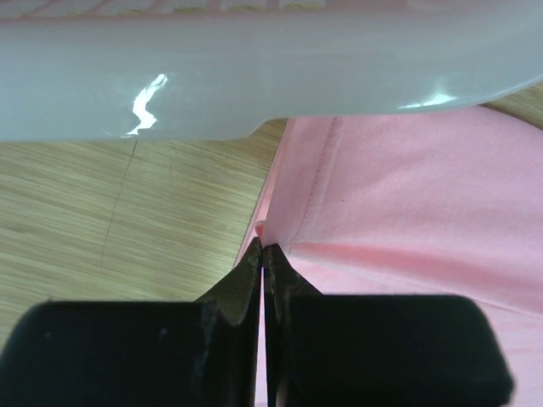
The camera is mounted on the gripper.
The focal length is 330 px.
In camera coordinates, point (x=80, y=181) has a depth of 0.18 m.
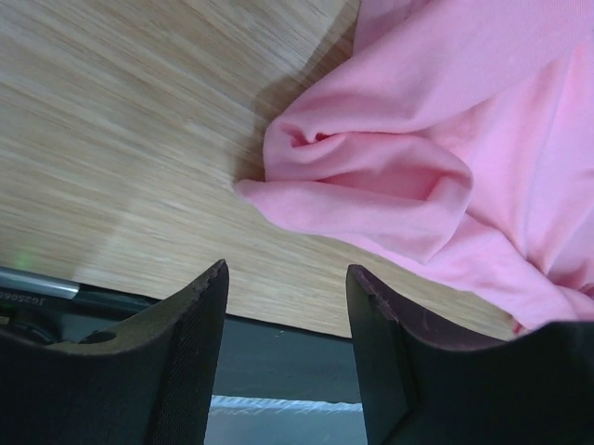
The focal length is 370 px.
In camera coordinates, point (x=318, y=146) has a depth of 0.17 m.
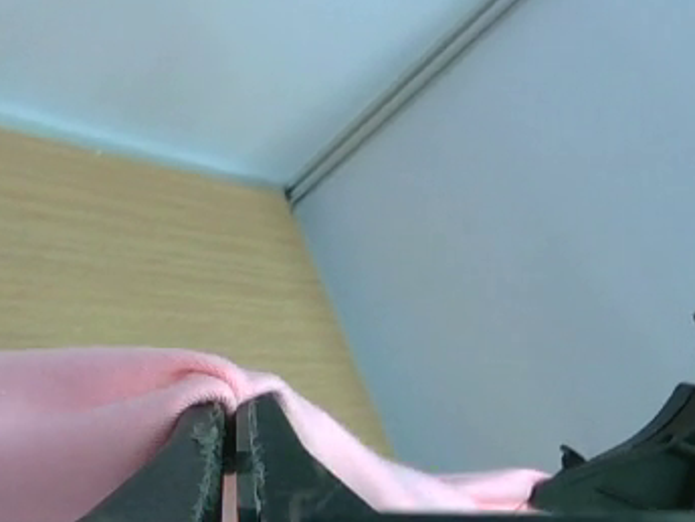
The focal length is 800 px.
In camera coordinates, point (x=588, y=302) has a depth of 0.96 m.
